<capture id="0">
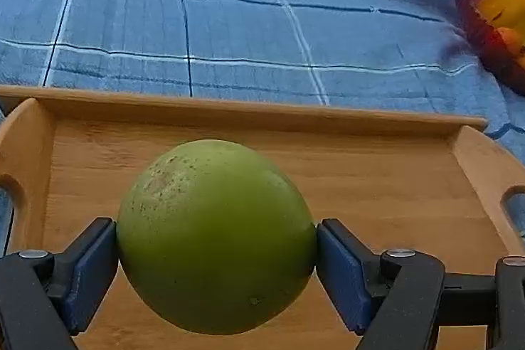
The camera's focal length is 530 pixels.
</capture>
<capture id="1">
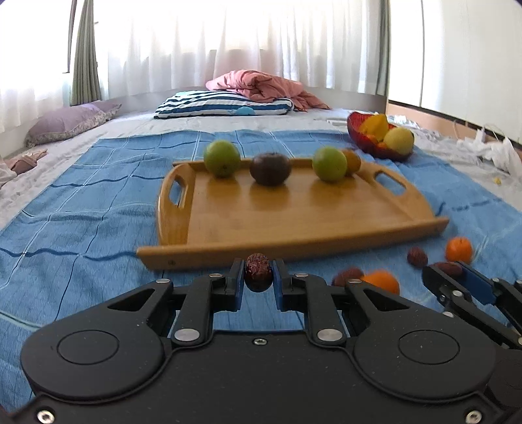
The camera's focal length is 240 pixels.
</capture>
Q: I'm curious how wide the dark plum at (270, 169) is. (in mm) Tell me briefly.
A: Approximately 64 mm.
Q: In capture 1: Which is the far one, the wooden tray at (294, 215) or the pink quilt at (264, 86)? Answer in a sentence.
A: That's the pink quilt.
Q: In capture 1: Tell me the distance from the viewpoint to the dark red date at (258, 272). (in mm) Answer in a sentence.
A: I'd estimate 127 mm.
